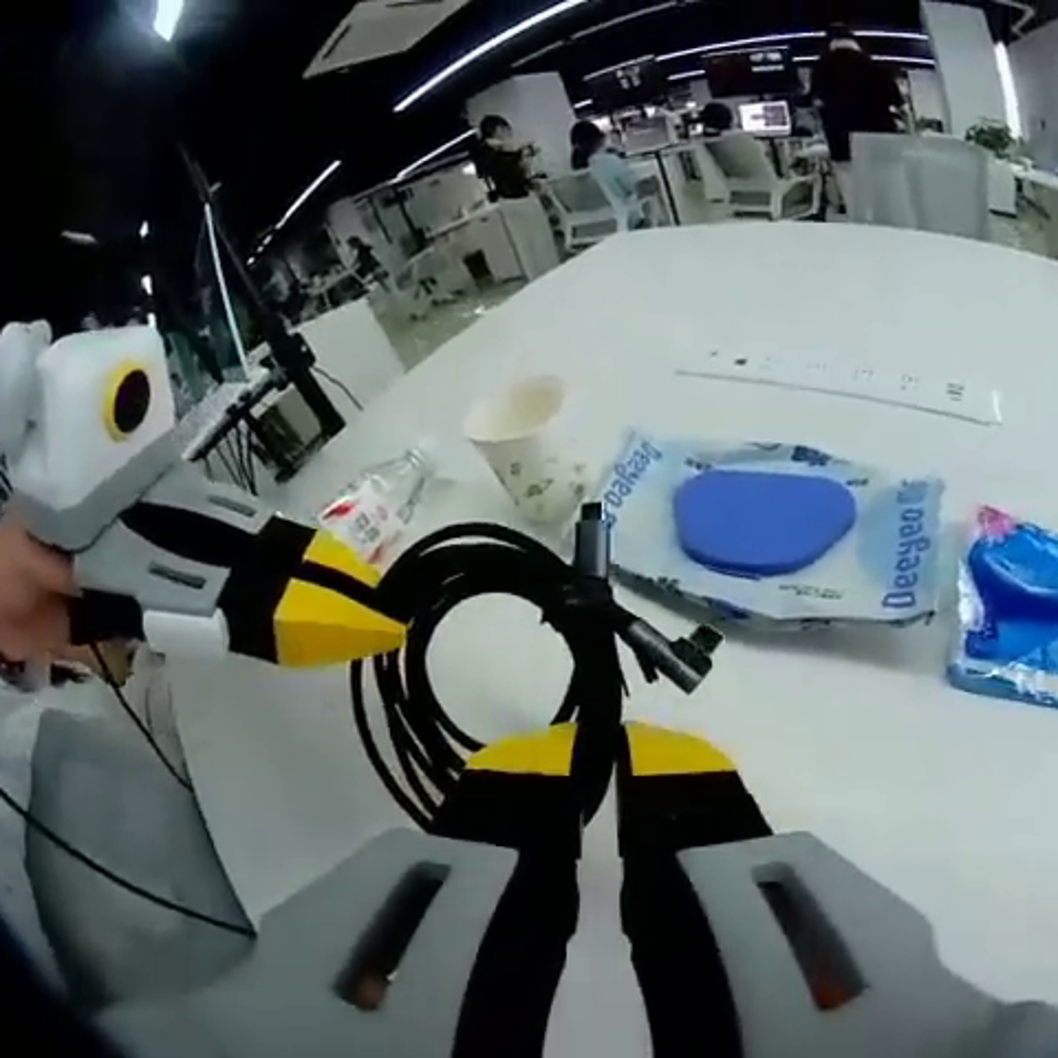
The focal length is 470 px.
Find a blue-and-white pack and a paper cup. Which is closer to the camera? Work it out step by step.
Blue-and-white pack: pixel (878, 578), depth ≈ 18.7 cm
Paper cup: pixel (494, 424), depth ≈ 30.4 cm
Compare the depths: 18.7 < 30.4
Closer: blue-and-white pack
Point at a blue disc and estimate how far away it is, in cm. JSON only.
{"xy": [746, 523], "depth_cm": 24.7}
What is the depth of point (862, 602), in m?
0.18
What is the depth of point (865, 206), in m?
1.00
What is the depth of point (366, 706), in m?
0.26
